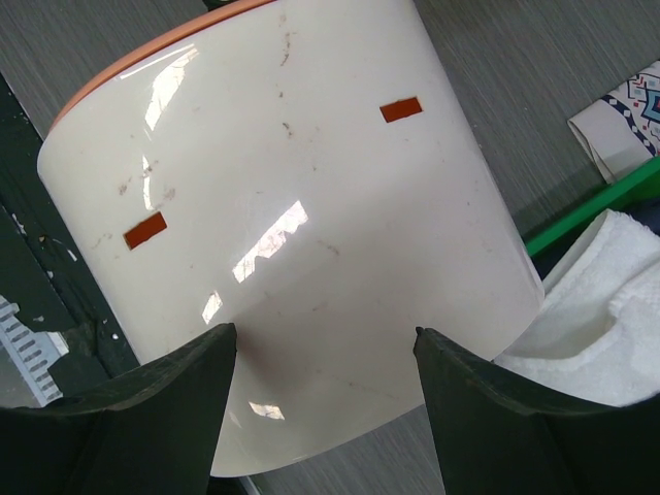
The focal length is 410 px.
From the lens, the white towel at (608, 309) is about 278 millimeters away.
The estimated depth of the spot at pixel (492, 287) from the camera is 158 millimeters.
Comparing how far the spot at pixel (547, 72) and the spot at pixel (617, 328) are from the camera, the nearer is the spot at pixel (617, 328).
